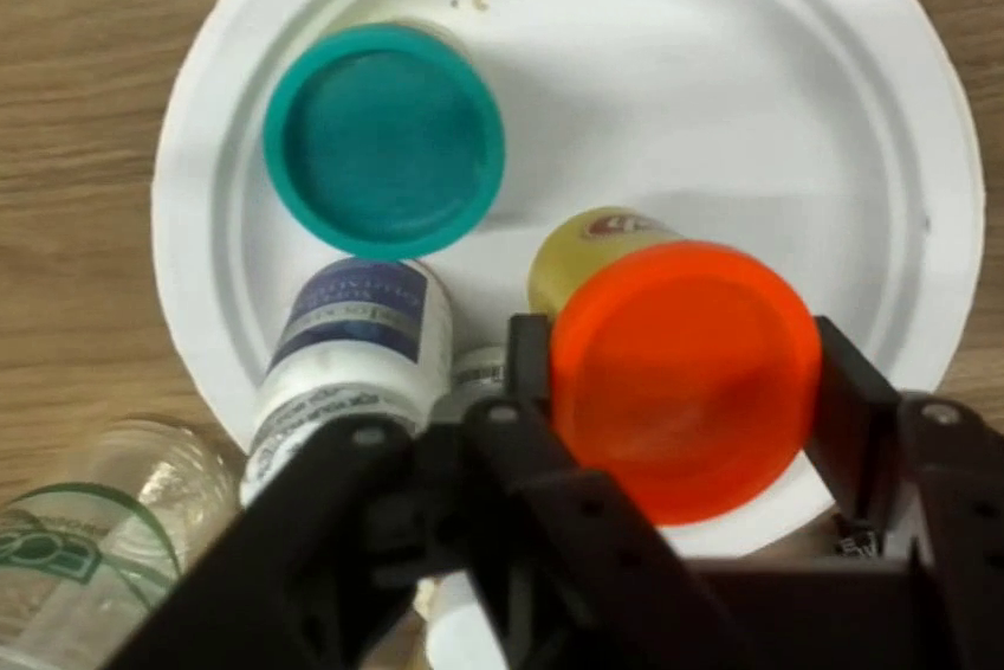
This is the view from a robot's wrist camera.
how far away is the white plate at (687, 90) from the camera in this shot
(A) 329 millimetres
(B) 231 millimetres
(B) 231 millimetres
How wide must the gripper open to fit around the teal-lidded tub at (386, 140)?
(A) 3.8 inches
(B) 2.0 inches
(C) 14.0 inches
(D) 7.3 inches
(B) 2.0 inches
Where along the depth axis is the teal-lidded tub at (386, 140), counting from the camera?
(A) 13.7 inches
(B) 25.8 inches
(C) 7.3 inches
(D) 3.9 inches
(C) 7.3 inches
